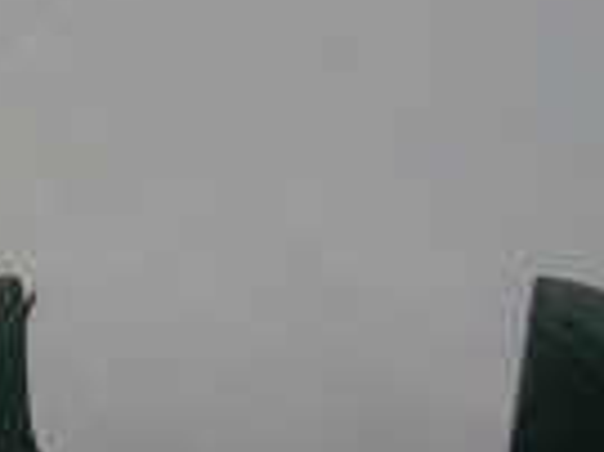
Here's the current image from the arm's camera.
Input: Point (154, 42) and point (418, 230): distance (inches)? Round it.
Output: 3 inches.
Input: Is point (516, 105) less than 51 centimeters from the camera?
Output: Yes.
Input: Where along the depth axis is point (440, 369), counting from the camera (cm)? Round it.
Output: 16 centimeters.
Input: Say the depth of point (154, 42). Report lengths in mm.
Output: 227 millimeters.
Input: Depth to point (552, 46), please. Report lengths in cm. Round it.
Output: 23 centimeters.
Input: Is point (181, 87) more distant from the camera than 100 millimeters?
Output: Yes.
